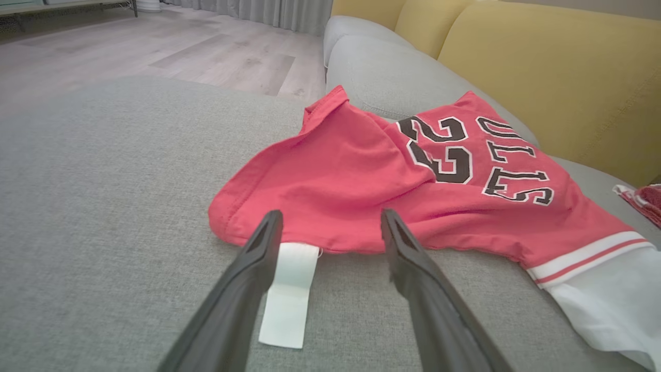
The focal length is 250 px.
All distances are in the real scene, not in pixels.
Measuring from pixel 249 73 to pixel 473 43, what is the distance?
1.26 metres

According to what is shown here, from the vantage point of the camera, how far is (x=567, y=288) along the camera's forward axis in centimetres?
18.9

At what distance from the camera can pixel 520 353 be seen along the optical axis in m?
0.16

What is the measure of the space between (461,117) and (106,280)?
13.11 inches

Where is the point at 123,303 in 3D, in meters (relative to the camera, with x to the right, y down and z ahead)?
(-0.116, 0.059, 0.135)

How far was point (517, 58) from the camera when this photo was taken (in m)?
0.86

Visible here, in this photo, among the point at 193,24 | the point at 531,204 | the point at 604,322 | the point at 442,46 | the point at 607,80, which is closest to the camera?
the point at 604,322

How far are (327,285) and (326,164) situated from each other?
97 mm

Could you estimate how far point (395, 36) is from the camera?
1.75 metres

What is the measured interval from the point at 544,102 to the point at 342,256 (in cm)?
88.7

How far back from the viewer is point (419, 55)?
1.17 meters

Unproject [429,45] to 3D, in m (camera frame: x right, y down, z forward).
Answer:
(0.619, -0.949, 1.549)

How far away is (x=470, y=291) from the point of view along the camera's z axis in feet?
0.60

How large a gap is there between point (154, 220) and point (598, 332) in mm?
326

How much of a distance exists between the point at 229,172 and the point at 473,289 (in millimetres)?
219

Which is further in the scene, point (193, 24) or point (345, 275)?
point (193, 24)

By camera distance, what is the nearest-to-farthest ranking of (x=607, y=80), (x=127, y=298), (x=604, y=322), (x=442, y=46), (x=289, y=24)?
(x=127, y=298) → (x=604, y=322) → (x=607, y=80) → (x=442, y=46) → (x=289, y=24)

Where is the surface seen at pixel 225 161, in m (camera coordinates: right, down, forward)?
(-0.098, -0.033, 0.234)

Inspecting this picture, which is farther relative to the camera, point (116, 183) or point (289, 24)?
point (289, 24)

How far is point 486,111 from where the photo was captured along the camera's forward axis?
11.50 inches

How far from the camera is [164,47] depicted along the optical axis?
5.341ft

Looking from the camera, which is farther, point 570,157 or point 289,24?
point 289,24

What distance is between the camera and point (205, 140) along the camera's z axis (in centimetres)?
25.4
